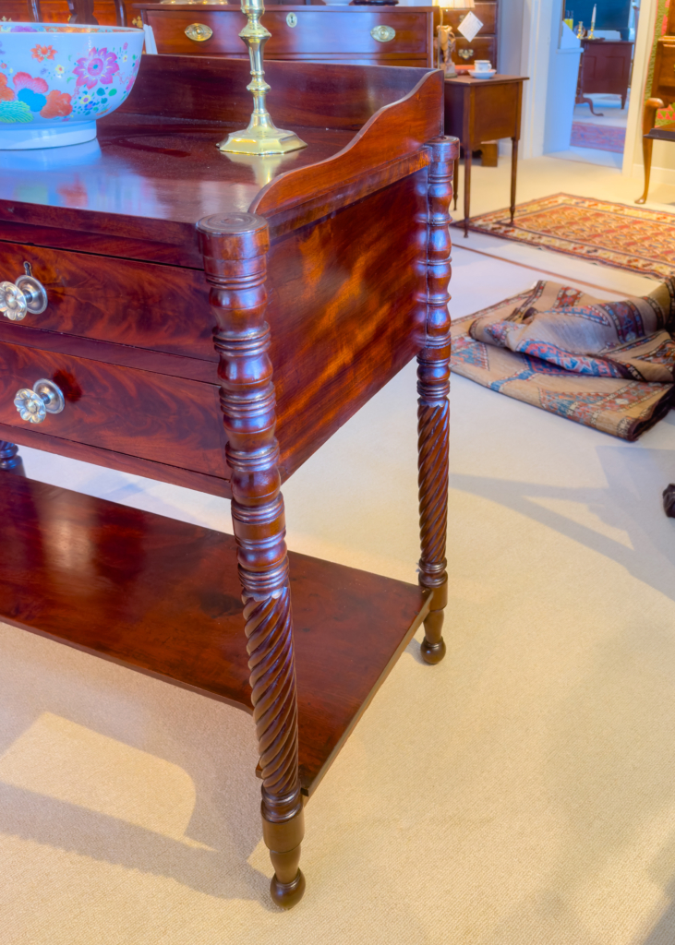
breadth of the ring-turned leg post at column 259, row 525 (feet): 0.2
the ring-turned leg post at column 259, row 525 vs the candlestick base at column 261, row 141 (larger): ring-turned leg post
line length the ring-turned leg post at column 259, row 525 to the turned wooden foot at column 285, row 859 (feet): 1.7
the mahogany side panel at column 346, row 313 length (feet): 1.5
the turned wooden foot at column 285, row 859 span (feet): 0.4
